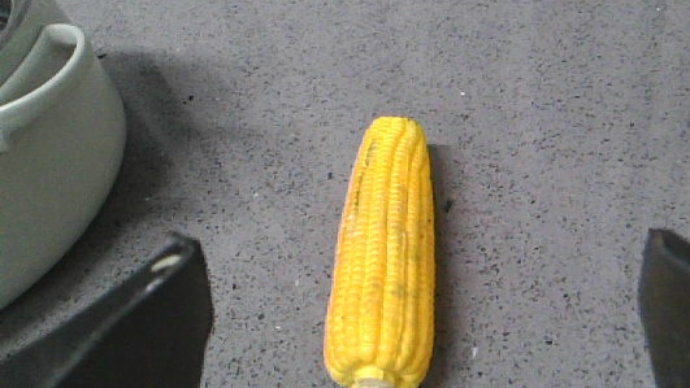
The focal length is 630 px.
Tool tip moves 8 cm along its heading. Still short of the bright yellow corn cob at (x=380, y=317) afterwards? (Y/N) Y.
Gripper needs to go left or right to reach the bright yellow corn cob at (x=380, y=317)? Left.
